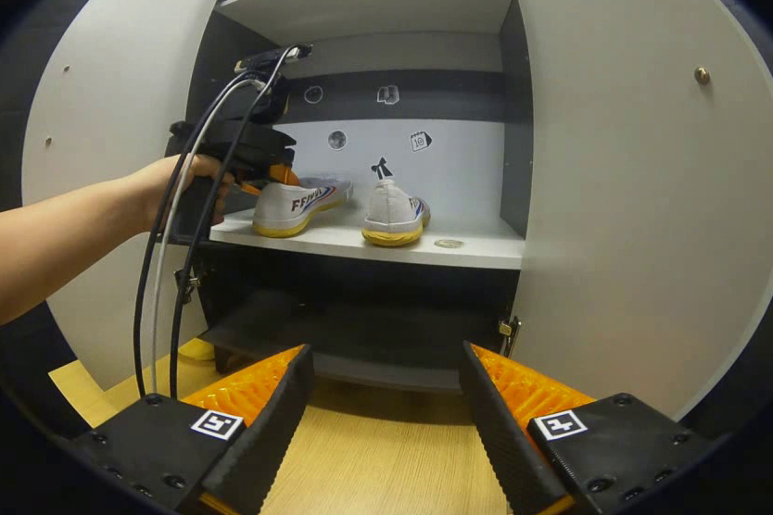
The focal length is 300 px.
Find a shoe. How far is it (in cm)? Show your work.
Location: (393, 225)
Opposite edges: (369, 203), (421, 234)
Span in the image = sqrt((421 - 369)^2 + (234 - 203)^2) = 61 px
Actual span ≈ 7.0 cm
Distance from the camera = focal length * actual span / span in the image = 300 * 7.0 / 61 = 34.4 cm
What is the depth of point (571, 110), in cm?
18.6
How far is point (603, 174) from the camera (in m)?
0.152
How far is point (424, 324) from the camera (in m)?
0.469
